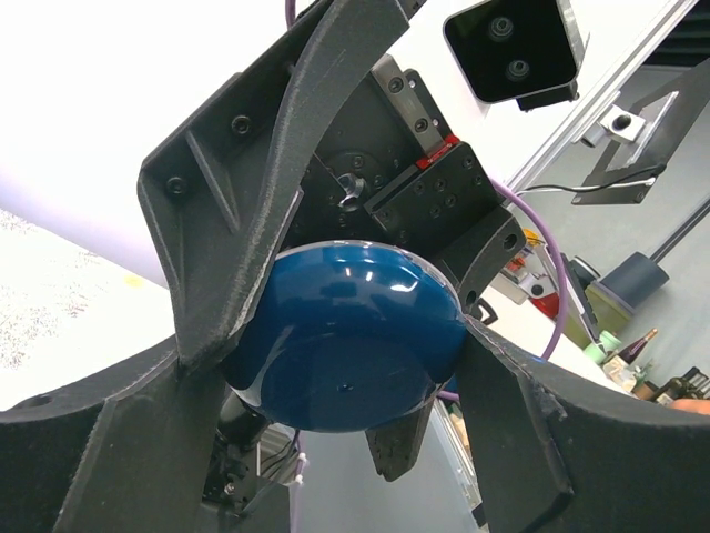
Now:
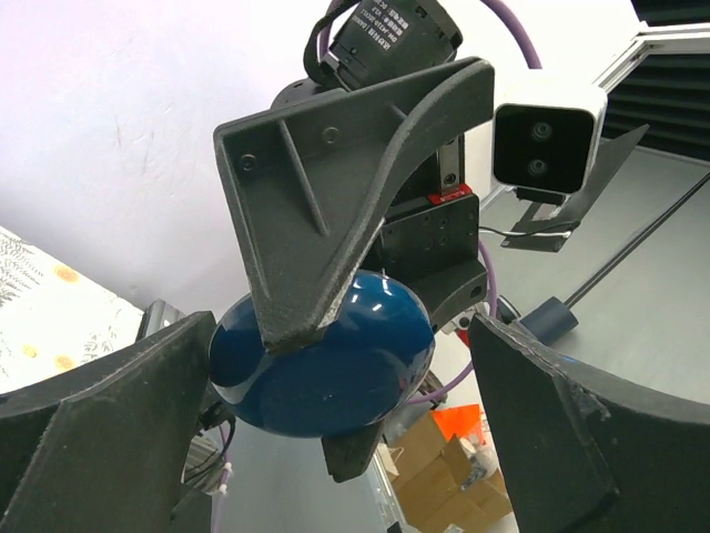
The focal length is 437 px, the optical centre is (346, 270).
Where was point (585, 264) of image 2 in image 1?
[672, 213]
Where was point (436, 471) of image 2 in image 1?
hidden
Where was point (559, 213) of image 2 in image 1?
[638, 159]
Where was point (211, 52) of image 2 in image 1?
[240, 40]
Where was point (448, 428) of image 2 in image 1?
hidden
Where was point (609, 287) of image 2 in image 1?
[704, 235]
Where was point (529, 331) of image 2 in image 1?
[612, 292]
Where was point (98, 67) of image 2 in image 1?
[134, 74]
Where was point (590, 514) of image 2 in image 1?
on the gripper
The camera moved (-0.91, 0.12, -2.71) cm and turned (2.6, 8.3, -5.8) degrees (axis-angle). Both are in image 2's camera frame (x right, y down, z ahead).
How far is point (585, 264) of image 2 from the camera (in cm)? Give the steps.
In image 1: (672, 213)
Lens distortion: small
Without the rotation = (672, 213) rotated by (-2.6, -8.3, 5.8) degrees = (584, 264)
Shift in x = 584 - 585 = -1 px, too small to triangulate
Depth ≈ 304.7 cm
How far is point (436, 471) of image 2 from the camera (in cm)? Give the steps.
In image 1: hidden, so can't triangulate
Depth ≈ 214.6 cm
